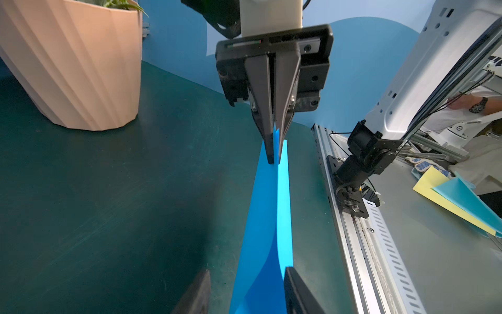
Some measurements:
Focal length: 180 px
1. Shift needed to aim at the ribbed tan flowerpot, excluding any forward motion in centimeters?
Left by 22.2 centimeters; up by 11.5 centimeters
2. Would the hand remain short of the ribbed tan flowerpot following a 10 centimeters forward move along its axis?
Yes
